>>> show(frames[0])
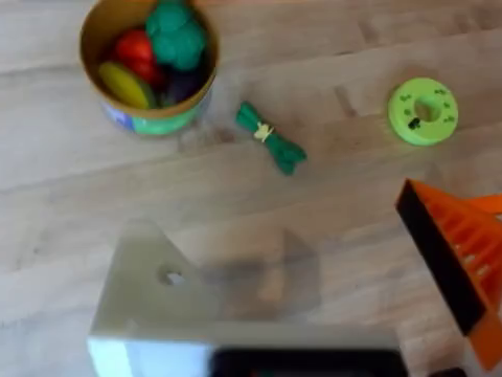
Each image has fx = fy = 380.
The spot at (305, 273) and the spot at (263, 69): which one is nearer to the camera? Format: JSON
{"answer": "spot at (305, 273)"}
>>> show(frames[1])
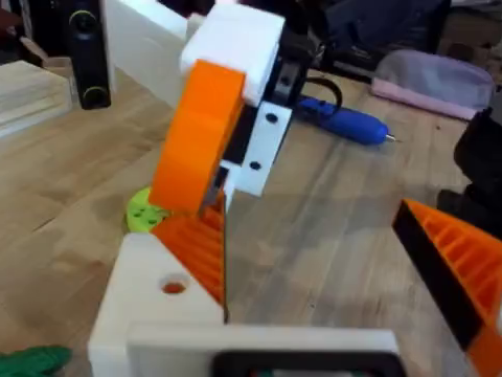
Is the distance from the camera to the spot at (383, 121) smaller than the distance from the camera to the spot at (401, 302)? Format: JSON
{"answer": false}
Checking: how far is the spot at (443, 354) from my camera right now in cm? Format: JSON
{"answer_cm": 34.4}
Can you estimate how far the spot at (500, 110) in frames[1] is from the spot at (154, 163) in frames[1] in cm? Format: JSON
{"answer_cm": 39.5}
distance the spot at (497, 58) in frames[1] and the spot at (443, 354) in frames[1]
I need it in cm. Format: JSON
{"answer_cm": 191.6}
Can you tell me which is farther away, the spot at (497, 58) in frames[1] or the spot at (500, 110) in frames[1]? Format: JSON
{"answer": "spot at (497, 58) in frames[1]"}
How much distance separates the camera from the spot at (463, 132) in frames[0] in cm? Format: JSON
{"answer_cm": 57.0}
